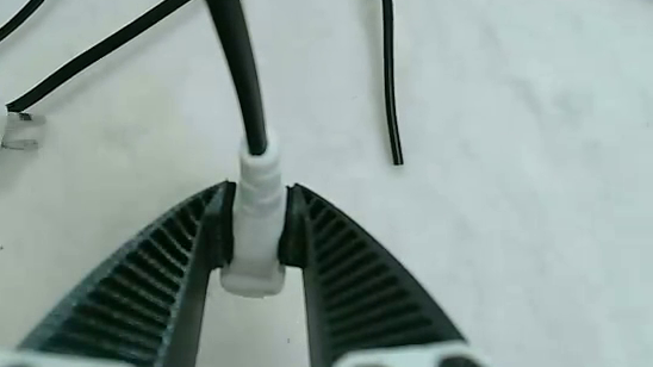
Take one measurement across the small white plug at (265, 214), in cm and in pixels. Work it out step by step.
Actual size ≈ 1.2 cm
Edges: (233, 209), (284, 217)
Size in the image = √((284 - 233)² + (217 - 209)²) = 52 px
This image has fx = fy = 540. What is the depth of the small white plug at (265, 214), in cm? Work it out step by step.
Distance = focal length × actual size / size in the image = 540 × 1.2 / 52 = 12.5 cm
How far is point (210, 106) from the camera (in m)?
0.200
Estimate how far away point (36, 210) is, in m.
0.208
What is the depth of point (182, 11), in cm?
21.3
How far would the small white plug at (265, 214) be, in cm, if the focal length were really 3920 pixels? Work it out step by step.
Distance = focal length × actual size / size in the image = 3920 × 1.2 / 52 = 90.5 cm
